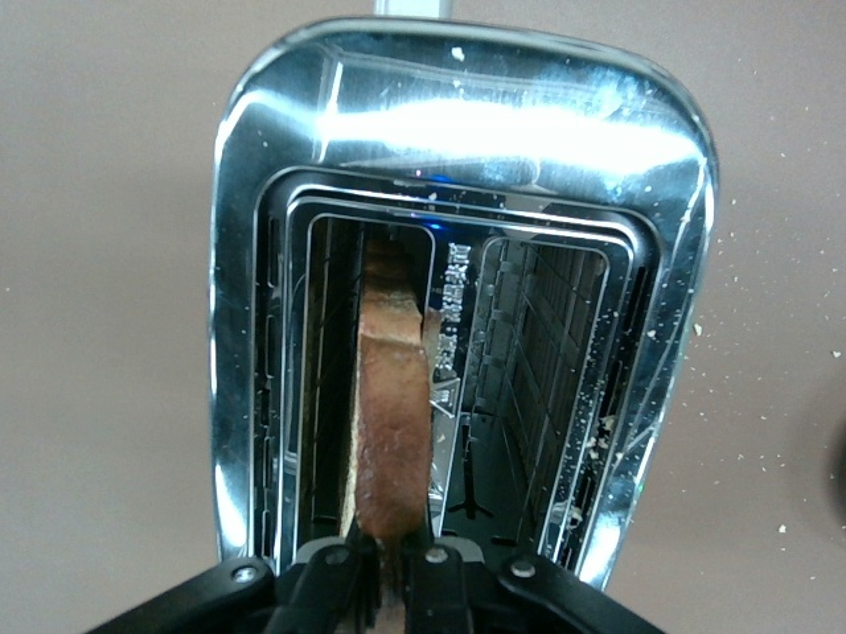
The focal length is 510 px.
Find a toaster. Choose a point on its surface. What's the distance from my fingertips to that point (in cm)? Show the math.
Where the fingertips would meet: at (395, 516), depth ≈ 16.4 cm
Toaster: at (536, 165), depth ≈ 13.9 cm
Ahead = object depth - fingertip depth = 13.9 - 16.4 = -2.5 cm
Right of the fingertips ≈ 4.0 cm
Down from the fingertips ≈ -10.5 cm
Total distance = √(ahead² + right² + down²) = √((-2.5)² + 4.0² + (-10.5)²) = 11.5 cm
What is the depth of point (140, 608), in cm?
9.9
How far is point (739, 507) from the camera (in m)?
0.390
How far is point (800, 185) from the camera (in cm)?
31.4
